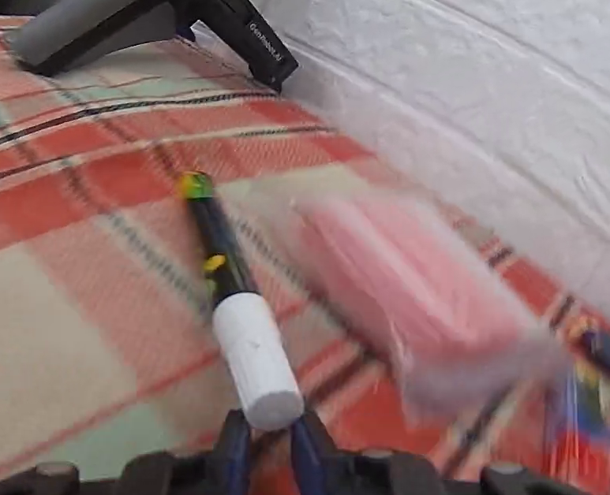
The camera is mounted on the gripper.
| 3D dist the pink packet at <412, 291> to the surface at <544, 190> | 207 millimeters |
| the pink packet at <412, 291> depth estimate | 198 millimeters |
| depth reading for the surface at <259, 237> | 248 millimeters |
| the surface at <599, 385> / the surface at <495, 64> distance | 221 millimeters |
